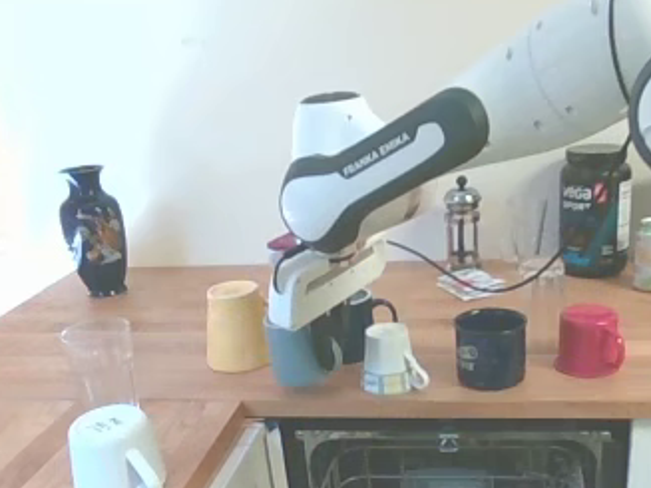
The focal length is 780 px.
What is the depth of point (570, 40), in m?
0.596
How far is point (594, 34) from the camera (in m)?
0.582
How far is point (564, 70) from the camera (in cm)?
60.6
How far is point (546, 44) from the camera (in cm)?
61.2
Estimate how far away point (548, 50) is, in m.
0.611
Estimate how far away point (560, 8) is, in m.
0.610
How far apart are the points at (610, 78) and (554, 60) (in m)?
0.046
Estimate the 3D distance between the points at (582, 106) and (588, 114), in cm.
1.0
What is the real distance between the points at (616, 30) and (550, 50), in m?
0.055
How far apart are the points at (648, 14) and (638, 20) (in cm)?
0.7
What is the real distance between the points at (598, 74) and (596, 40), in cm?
2.4
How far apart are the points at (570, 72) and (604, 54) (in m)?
0.029
